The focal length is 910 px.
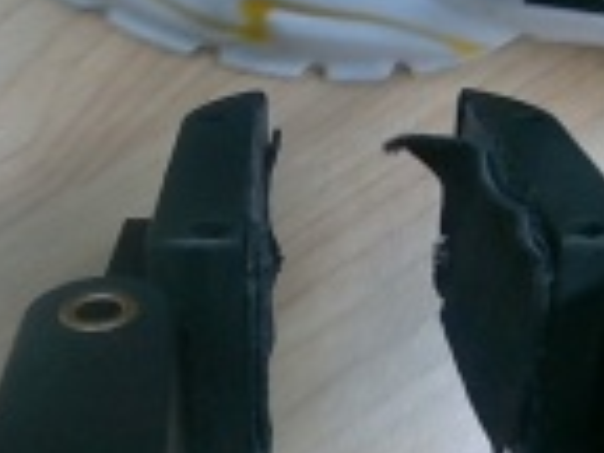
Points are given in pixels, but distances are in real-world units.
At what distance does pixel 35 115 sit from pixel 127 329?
0.081 metres

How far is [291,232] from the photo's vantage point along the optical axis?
0.149m

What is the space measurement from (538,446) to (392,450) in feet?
0.203

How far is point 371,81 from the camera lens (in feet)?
0.503

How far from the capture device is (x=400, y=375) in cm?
14.9

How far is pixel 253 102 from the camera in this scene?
4.50 inches

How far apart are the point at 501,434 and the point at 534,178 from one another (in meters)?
0.026

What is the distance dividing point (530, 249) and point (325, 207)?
69mm

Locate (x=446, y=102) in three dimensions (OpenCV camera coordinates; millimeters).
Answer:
(25, -21, 155)

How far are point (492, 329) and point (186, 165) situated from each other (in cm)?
3.6

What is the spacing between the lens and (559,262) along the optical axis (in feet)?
0.263

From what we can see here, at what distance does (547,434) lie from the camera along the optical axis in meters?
0.087

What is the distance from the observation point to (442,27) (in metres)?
0.135

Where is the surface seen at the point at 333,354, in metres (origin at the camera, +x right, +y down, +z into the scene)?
(0.005, 0.020, 0.148)

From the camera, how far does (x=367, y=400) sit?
148 mm

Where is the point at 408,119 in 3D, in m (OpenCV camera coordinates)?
(0.018, -0.018, 0.154)

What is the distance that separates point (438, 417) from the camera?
14.9 centimetres

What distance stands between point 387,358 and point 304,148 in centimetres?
3.7
